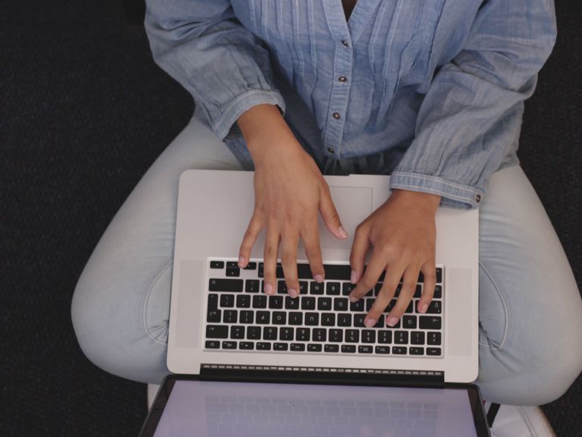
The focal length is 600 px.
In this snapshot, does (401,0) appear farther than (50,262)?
No

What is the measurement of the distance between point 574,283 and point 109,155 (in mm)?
1076

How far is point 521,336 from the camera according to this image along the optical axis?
2.82ft

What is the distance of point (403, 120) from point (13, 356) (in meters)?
1.00

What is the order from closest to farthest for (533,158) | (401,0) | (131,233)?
1. (401,0)
2. (131,233)
3. (533,158)

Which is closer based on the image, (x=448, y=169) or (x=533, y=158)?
(x=448, y=169)

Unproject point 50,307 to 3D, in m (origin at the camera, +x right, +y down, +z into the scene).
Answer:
(-0.54, 0.20, 1.40)

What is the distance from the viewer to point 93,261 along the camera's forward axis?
3.18 feet

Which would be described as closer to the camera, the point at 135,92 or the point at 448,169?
the point at 448,169

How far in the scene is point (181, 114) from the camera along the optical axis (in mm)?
1501

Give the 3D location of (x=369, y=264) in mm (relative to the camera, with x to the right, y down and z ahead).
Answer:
(108, 63, 826)

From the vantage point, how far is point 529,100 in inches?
55.5

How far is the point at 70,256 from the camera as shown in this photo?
142 cm

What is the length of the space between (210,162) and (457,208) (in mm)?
396

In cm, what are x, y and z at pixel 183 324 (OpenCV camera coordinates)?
(-15, 15, 88)

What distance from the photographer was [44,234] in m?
1.44

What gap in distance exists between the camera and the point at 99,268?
3.12 ft

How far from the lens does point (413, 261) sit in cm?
81

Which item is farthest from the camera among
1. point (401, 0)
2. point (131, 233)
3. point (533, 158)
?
point (533, 158)

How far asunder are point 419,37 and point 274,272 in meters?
0.37

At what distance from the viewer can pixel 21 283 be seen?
4.65 feet

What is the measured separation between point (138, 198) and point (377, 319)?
0.42 m

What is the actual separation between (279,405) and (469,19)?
57 centimetres
